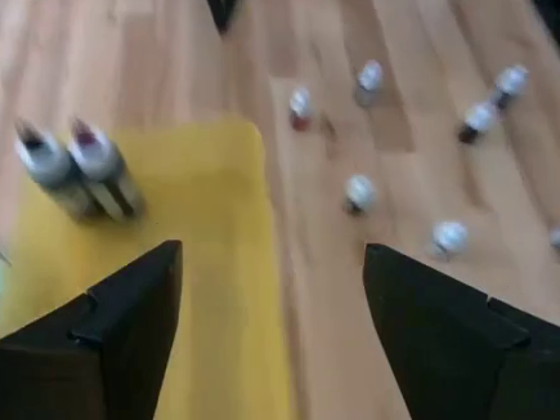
[INFO] the small bottle near (95, 153) left/right of gripper: left
[INFO] Wrist-cam up/down from the tool axis toward the white-capped bottle near (371, 77): up
[INFO] the white cap near (362, 195) distance from fingertips (mm): 242
[INFO] the white-capped bottle near (371, 77) L-R distance from jaws (mm): right: 109
[INFO] the white-capped bottle near (371, 77) along-axis offset from the gripper tips (mm): 310
